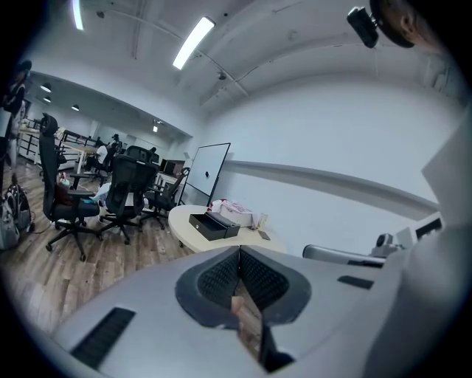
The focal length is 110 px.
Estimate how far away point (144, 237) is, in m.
1.20
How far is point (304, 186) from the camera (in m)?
1.04
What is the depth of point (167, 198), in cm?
176.4
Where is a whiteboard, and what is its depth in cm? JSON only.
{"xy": [209, 159], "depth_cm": 195.4}
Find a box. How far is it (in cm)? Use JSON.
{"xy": [210, 224], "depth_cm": 74.2}
